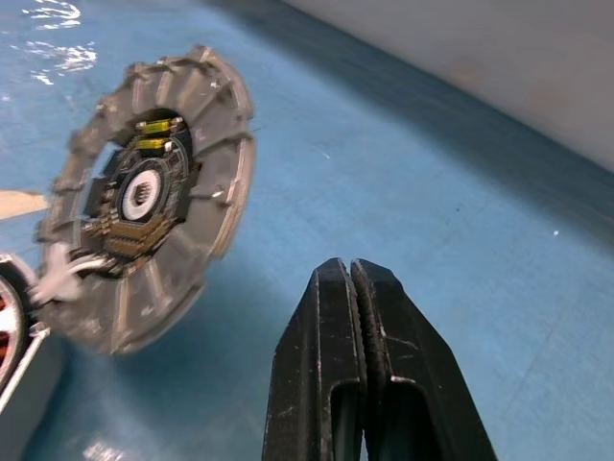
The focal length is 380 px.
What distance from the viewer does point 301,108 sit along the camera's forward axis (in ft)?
1.078

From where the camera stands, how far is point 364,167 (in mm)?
279

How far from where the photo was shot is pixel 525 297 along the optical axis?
216 millimetres

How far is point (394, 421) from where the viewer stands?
0.204 feet

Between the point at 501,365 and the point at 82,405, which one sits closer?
the point at 82,405

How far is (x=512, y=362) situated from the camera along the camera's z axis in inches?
7.19

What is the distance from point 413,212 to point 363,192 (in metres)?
0.036

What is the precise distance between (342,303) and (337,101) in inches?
12.13

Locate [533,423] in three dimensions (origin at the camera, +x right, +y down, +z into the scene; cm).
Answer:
(10.0, 8.2, 16.3)

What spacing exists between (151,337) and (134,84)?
0.300 feet

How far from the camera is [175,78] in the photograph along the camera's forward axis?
122 millimetres

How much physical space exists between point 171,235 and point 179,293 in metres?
0.020

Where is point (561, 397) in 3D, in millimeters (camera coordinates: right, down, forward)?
(120, 76, 174)

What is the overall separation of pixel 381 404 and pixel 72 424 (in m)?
0.118

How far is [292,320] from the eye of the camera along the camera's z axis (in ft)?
0.252

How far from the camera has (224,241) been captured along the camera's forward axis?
92 mm

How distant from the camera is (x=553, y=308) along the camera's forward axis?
0.214 metres

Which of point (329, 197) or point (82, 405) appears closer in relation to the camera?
point (82, 405)

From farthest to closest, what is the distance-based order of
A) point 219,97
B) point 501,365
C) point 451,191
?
point 451,191 > point 501,365 > point 219,97

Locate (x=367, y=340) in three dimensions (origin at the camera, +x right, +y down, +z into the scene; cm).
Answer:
(1.2, 1.9, 6.9)

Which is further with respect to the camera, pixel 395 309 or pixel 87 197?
pixel 87 197

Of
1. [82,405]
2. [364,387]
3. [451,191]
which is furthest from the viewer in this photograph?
[451,191]

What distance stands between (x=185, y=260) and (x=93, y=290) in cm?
4.0
